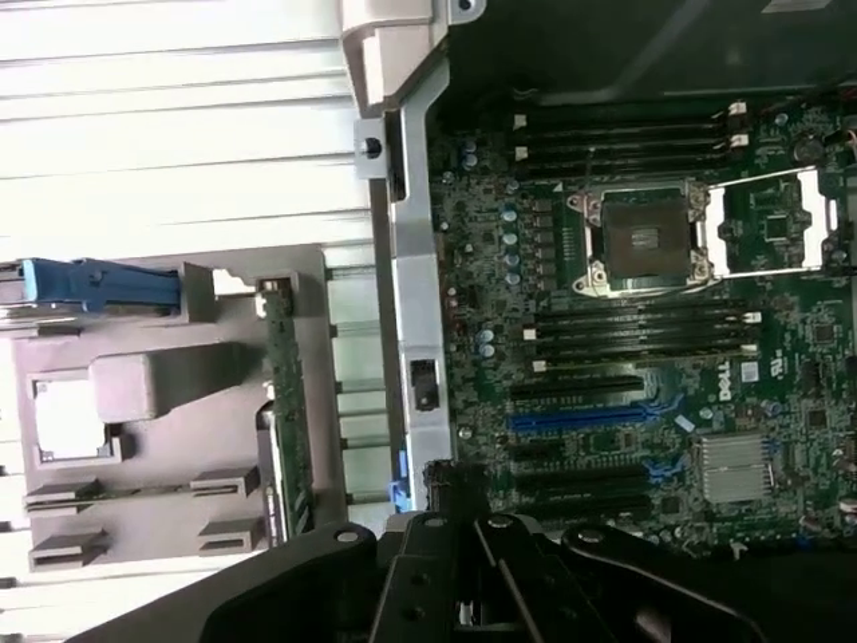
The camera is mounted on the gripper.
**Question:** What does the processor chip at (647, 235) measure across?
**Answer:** 5.8 cm

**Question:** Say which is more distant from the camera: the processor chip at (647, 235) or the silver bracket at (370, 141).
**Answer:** the processor chip

